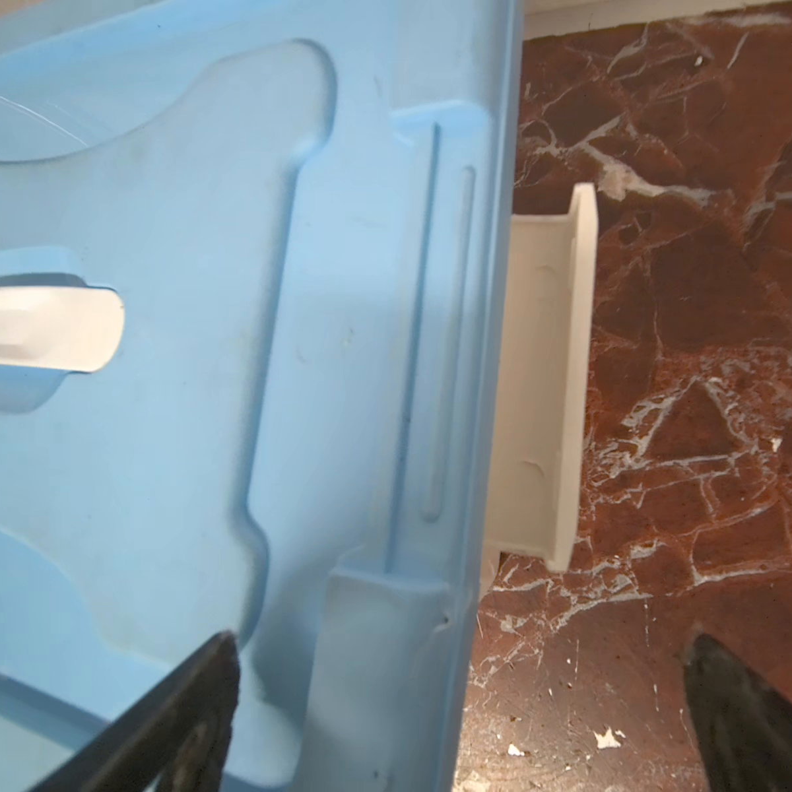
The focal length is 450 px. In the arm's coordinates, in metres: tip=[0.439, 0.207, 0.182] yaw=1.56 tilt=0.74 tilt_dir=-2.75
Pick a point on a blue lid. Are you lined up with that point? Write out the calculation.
Blue lid: pixel (249, 163)
Spot straight below the gripper: (554, 555)
Gap right in the picture ≈ -0.058 m
Gap up in the picture ≈ 0.120 m
Picture right, in the arm's axes = (cos(yaw), sin(yaw)) = (cos(1.56), sin(1.56)) = (0.011, 1.000)
Picture up, in the arm's axes = (-sin(yaw), cos(yaw)) = (-1.000, 0.011)
Move = gap right × picture right + gap up × picture up = -0.058 × (0.011, 1.000) + 0.120 × (-1.000, 0.011) = (-0.121, -0.057) m
New position = tip + move = (0.439, 0.207) + (-0.121, -0.057) = (0.318, 0.150) m
Length of the move = √((-0.121)² + (-0.057)²) = 0.134 m
Lined up (within 0.02 m)? 0.134 ≥ 0.02, so no
